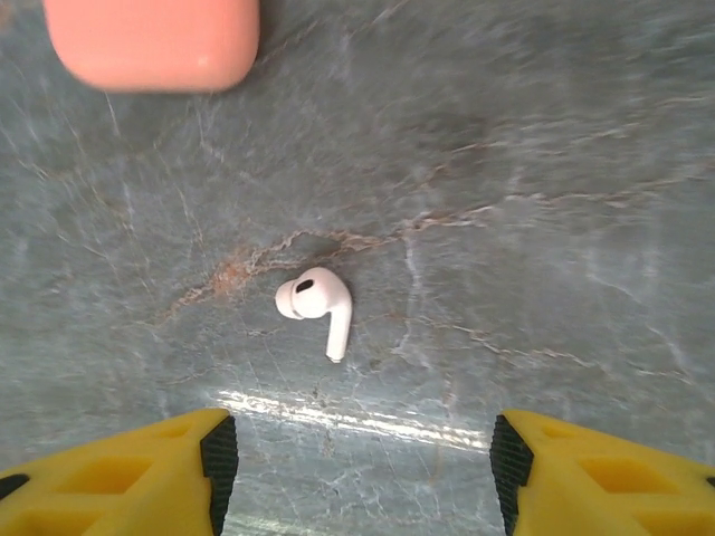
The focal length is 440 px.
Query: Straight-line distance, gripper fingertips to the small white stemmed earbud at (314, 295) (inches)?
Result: 1.9
